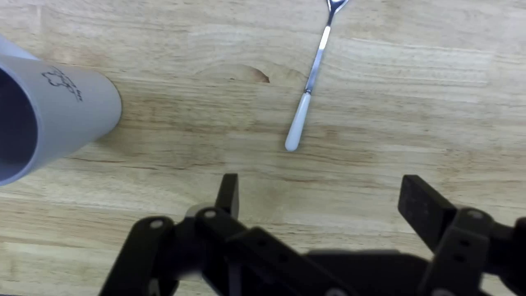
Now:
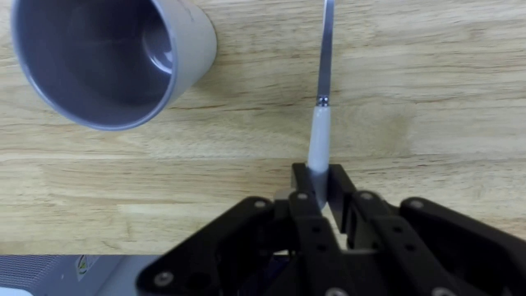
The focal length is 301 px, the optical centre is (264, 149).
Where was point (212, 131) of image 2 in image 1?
[109, 183]
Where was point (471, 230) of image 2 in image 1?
on the gripper
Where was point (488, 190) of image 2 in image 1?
hidden
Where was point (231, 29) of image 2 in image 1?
[135, 100]
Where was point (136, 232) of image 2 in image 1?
[20, 272]
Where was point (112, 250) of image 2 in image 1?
out of view
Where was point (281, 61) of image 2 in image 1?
[176, 131]
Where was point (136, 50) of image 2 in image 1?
hidden
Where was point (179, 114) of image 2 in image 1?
[80, 164]
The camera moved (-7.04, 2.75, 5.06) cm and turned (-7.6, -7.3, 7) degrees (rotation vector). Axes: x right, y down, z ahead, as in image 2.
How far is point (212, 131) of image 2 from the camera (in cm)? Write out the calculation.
Same point in image 1: (109, 183)
Lens distortion: small
With the camera's turn undone = (109, 183) rotated by (7.6, 7.3, -7) degrees = (158, 157)
Disparity in x = 158 − 212 = -54 px
Pixels from centre = 158 − 264 = -106 px
Depth = (focal length × move right − pixels from centre × move ahead) ÷ disparity = (301 × (-7.04) − (-106) × 5.06) ÷ (-54) = (-2119.04 − (-536.36)) ÷ (-54) = -1582.68 ÷ (-54) = 29.3 cm
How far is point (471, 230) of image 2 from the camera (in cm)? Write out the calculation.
Same point in image 1: it moves with the camera, so can't triangulate
Depth ≈ 10.4 cm
